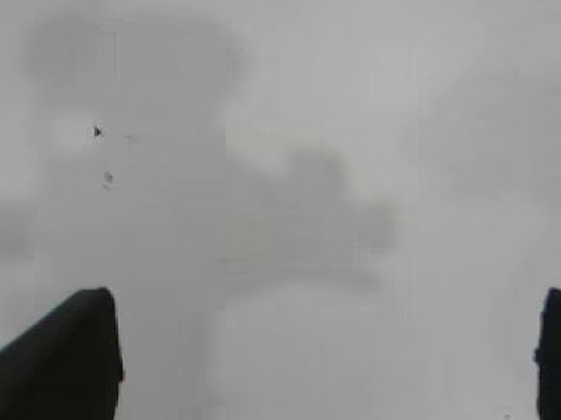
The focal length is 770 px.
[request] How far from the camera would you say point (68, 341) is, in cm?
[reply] Roughly 10.5 cm.
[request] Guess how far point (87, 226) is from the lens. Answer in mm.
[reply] Roughly 363 mm.
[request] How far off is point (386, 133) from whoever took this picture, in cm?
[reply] Roughly 35.1 cm.
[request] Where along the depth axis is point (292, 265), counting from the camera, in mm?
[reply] Roughly 359 mm.
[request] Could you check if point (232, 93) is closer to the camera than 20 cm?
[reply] No.
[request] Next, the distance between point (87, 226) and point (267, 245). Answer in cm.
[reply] Roughly 8.3 cm.
